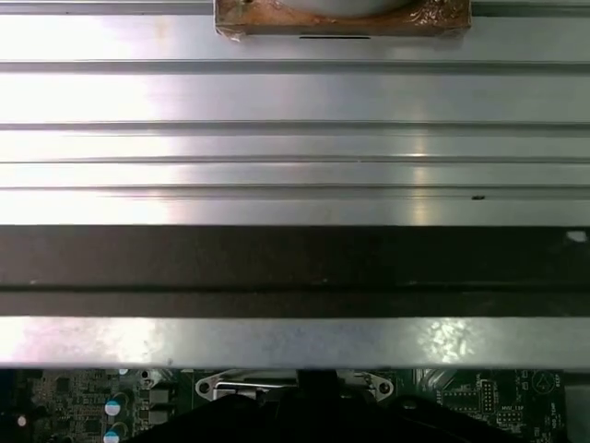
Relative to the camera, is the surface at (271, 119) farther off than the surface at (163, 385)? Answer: yes
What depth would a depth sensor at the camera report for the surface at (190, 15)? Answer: 23.0 cm
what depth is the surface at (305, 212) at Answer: 23.2 cm
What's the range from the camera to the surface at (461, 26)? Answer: 22.3 cm
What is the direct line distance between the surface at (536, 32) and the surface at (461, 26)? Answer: 5.3 cm
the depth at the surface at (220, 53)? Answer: 22.9 cm
